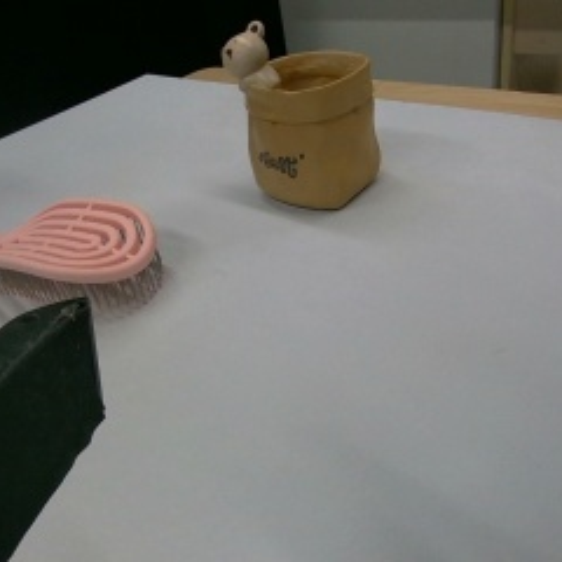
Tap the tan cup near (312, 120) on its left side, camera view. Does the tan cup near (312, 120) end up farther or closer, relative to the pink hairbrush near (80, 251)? Farther.
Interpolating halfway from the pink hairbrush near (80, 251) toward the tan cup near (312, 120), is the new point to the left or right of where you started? Right.
